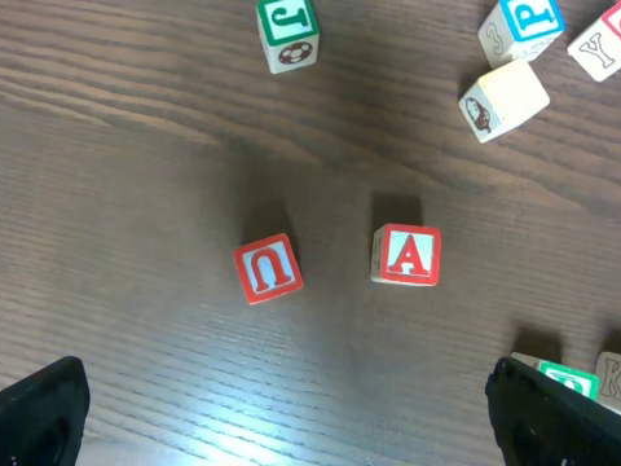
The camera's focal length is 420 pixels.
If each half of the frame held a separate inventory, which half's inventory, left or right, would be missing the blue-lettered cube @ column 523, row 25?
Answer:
left
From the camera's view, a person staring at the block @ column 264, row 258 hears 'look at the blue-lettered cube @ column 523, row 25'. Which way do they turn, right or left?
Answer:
right
